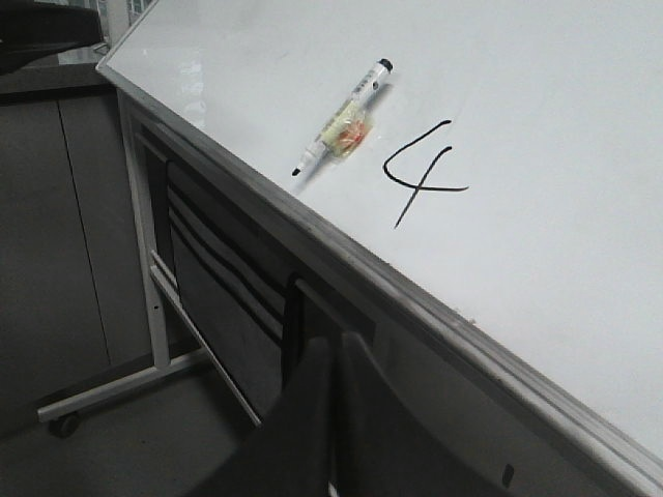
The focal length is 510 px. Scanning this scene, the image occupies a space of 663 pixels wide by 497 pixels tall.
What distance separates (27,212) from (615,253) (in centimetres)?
104.0

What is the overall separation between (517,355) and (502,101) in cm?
19.5

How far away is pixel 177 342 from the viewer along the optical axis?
1374mm

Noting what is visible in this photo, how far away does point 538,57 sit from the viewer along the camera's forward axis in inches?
15.21

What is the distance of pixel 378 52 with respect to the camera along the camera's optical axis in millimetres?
497

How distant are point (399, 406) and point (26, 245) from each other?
113.6 cm

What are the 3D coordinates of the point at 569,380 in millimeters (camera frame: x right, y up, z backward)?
(127, -78, -278)

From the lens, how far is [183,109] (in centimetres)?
66.0

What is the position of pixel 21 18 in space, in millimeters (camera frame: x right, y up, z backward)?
(-195, 137, -317)

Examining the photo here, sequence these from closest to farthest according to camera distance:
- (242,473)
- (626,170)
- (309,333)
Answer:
(242,473) < (626,170) < (309,333)

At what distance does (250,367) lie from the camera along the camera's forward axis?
749 mm

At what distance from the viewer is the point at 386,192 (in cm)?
41.0

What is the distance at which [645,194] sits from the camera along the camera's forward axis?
0.300 meters

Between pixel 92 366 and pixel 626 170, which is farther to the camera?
pixel 92 366

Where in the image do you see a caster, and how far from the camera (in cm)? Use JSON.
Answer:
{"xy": [62, 419], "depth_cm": 125.3}

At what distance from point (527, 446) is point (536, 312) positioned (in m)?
0.091

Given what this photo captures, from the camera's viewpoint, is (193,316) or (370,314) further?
(193,316)

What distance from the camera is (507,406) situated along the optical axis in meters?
0.295
